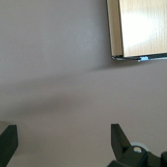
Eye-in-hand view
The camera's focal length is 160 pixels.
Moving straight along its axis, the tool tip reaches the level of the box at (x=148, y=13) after 30.8 centimetres.
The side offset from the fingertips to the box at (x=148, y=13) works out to 20.9 centimetres to the right.
